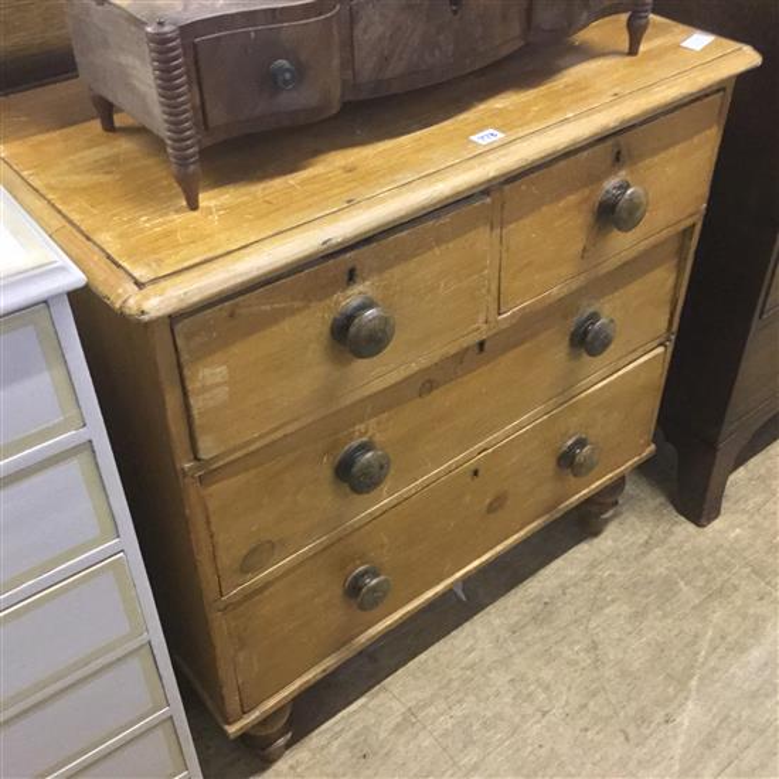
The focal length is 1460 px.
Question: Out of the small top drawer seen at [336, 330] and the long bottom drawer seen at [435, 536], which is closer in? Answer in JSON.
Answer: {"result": "small top drawer"}

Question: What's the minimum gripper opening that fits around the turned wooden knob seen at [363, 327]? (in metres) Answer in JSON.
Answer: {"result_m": 0.06}

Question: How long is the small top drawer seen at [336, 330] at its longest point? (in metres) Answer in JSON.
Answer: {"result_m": 0.36}

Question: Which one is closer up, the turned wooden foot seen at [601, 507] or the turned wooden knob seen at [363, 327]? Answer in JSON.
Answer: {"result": "turned wooden knob"}

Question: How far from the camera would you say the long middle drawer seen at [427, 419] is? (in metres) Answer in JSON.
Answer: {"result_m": 1.75}

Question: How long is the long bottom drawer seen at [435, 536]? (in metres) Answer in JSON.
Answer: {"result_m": 0.68}

